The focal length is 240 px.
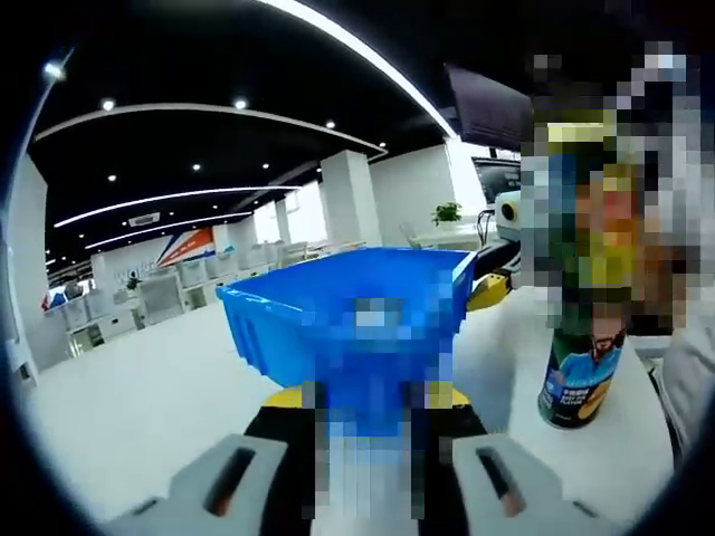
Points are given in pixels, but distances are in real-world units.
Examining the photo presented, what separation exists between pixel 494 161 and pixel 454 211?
2.060 meters

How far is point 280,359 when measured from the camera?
13.0 cm

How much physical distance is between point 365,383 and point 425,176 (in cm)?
516.0

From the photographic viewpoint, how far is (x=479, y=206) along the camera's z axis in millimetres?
4328

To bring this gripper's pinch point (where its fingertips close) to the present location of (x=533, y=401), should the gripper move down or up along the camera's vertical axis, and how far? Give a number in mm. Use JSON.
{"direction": "down", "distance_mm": 69}

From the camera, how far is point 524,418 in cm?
13.5

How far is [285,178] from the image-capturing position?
17.983 ft

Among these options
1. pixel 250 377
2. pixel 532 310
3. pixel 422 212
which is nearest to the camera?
pixel 250 377

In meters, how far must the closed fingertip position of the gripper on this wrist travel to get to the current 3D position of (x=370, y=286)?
0.188

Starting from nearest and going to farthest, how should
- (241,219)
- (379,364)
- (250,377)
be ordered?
1. (379,364)
2. (250,377)
3. (241,219)

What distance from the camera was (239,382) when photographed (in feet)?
0.871

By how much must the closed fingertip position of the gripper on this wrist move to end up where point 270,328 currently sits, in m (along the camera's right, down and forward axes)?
(-0.052, -0.017, 0.001)

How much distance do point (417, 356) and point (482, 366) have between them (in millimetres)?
194

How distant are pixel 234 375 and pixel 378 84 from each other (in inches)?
138.14

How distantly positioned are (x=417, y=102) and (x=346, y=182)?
225.8 centimetres

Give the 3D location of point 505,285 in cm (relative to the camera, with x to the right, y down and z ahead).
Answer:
(15.3, 1.6, 22.3)

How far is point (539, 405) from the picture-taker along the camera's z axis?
0.445 feet

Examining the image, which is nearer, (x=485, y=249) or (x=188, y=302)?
(x=485, y=249)

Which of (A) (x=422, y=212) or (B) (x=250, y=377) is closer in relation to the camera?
(B) (x=250, y=377)

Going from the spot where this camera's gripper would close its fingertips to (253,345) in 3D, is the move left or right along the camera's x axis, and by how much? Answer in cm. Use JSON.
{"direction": "left", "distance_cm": 7.7}

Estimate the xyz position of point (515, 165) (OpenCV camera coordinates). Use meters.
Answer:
(0.718, -0.502, 0.870)

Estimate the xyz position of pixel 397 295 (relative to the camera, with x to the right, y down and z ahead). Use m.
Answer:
(0.041, 0.031, 0.300)

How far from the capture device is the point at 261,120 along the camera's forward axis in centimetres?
275.1

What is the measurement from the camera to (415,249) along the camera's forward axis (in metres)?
0.297

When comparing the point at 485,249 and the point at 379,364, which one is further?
the point at 485,249

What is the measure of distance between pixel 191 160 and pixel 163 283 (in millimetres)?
2789

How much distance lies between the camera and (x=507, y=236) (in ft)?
0.919
